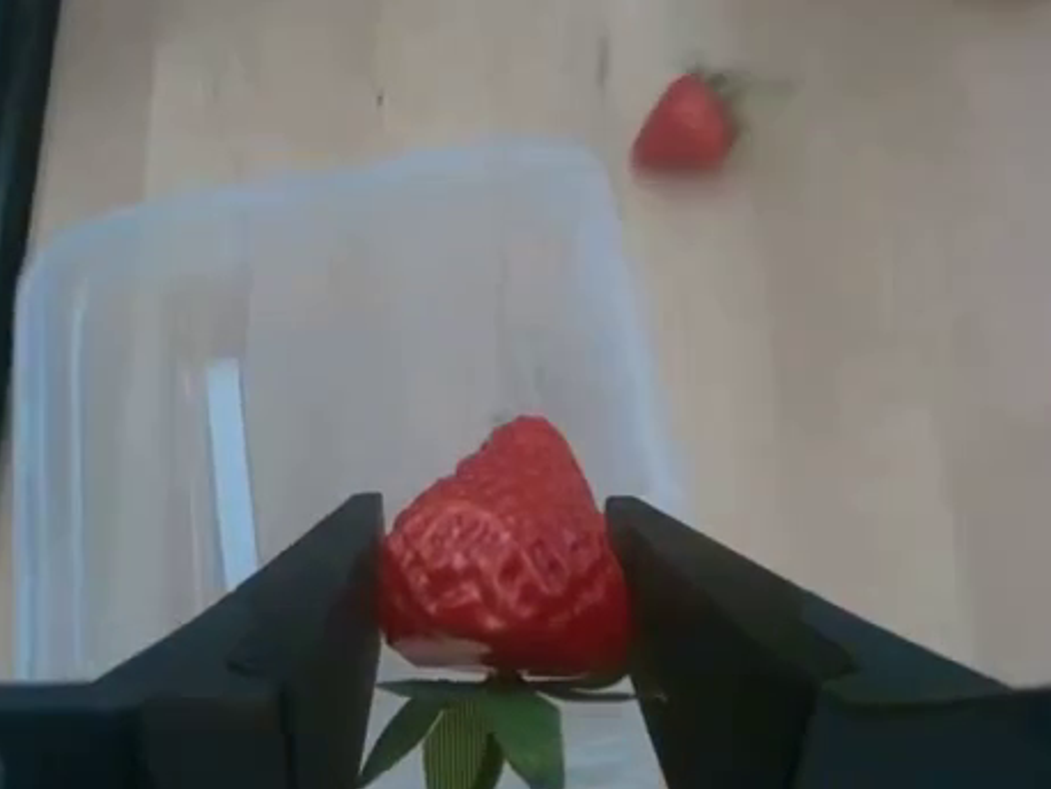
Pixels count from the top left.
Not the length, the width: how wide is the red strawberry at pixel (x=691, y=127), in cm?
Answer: About 3 cm across.
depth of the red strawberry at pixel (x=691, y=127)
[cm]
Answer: The camera is 26 cm from the red strawberry at pixel (x=691, y=127).
